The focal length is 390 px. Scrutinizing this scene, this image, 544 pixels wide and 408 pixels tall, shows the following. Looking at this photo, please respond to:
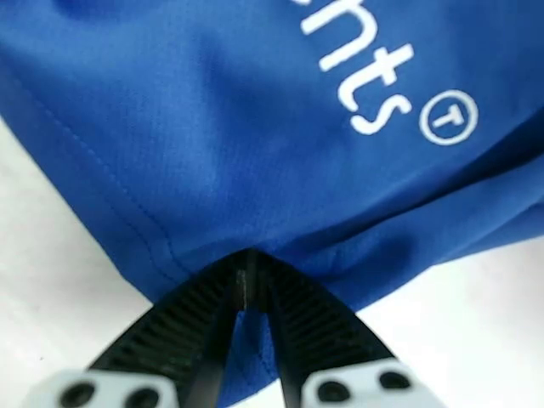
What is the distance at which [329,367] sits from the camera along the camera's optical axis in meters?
0.078

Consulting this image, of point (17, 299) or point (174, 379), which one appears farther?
point (17, 299)

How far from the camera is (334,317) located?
0.092 meters

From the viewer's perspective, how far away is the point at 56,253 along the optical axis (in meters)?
0.105

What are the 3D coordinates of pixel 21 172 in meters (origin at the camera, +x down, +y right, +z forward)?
(-0.006, -0.058, 0.093)

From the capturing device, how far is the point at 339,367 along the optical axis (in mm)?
78

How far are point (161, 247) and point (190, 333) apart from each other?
3.4 centimetres

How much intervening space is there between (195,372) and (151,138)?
60mm

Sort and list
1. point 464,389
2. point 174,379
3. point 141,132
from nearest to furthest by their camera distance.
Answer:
point 174,379, point 141,132, point 464,389

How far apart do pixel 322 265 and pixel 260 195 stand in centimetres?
3.4

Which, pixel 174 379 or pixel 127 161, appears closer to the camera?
pixel 174 379

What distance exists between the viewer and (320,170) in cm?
11.9

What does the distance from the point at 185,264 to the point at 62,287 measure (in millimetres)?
35

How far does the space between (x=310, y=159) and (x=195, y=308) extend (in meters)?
0.055

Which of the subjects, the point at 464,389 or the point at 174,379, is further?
the point at 464,389

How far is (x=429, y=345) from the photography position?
0.137 m

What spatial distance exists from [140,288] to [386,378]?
74 mm

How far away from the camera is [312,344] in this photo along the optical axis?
0.275ft

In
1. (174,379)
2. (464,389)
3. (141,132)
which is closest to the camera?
(174,379)

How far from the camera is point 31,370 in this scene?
0.129 metres

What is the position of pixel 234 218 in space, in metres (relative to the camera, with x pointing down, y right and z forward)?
(0.006, -0.009, 0.115)

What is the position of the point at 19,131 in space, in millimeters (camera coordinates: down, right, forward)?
(-17, -60, 95)

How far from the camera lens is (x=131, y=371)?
7.7 cm
